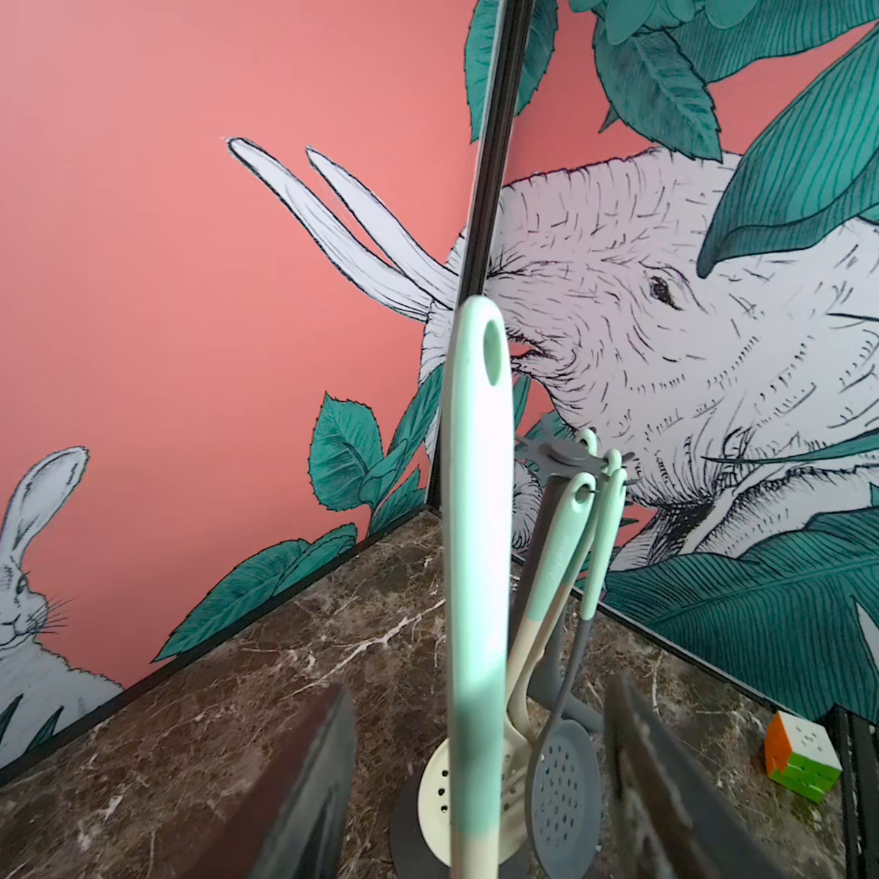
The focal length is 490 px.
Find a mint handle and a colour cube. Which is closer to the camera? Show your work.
Mint handle: pixel (474, 532), depth ≈ 6.3 cm
Colour cube: pixel (800, 754), depth ≈ 58.1 cm
Comparison: 6.3 < 58.1
Answer: mint handle
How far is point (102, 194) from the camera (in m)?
0.416
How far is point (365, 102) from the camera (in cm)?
60.4
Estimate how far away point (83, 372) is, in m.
0.445
